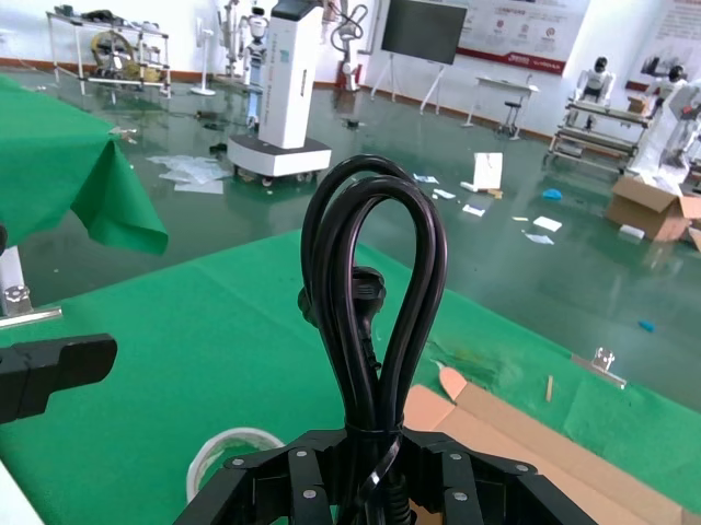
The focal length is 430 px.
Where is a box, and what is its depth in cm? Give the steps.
Position in the image: (663, 213)
Endpoints: (646, 237), (660, 189)
Apparent span = sqrt((660 - 646)^2 + (237 - 189)^2) = 50 px
Actual span ≈ 39.3 cm
Depth = focal length * actual span / apparent span = 430 * 39.3 / 50 = 338.0 cm
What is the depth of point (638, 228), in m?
3.60
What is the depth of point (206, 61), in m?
5.89
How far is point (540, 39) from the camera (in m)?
6.57
